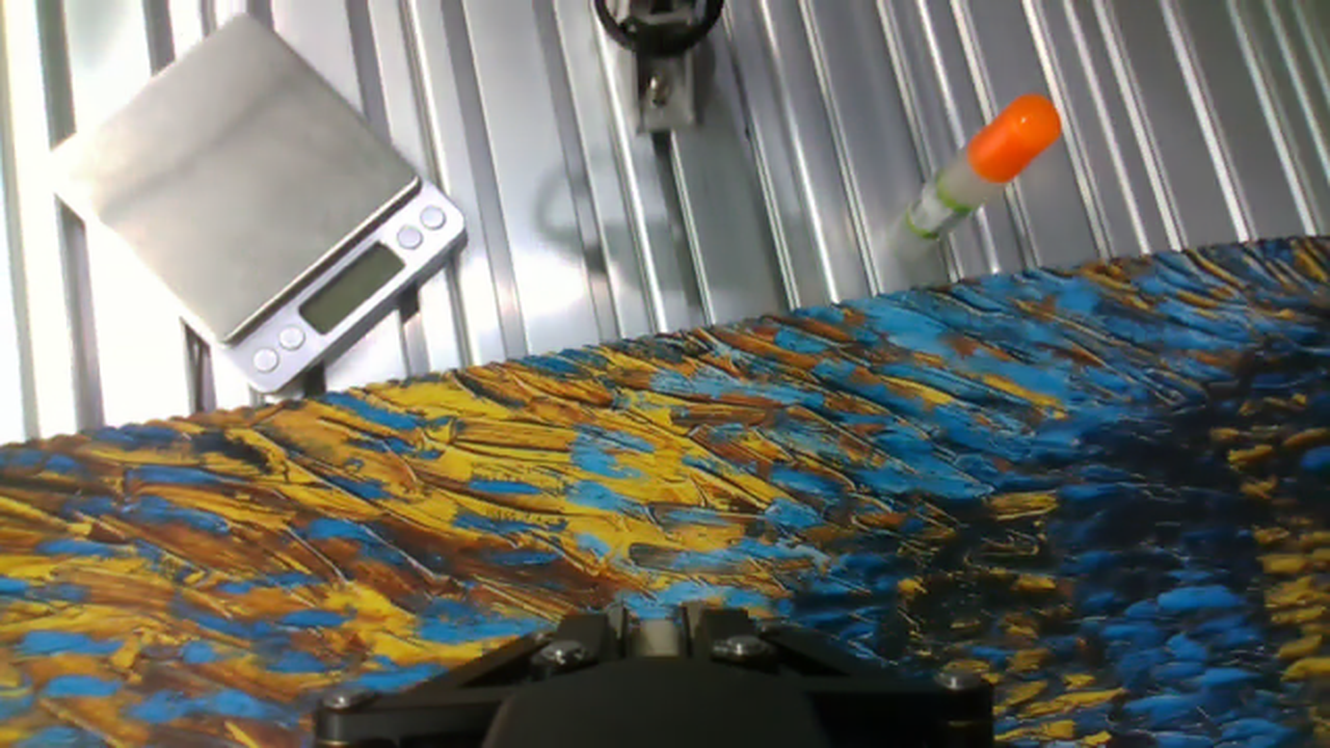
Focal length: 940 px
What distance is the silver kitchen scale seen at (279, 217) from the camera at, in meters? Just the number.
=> 0.362
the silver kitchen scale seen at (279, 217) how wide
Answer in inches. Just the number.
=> 4.9
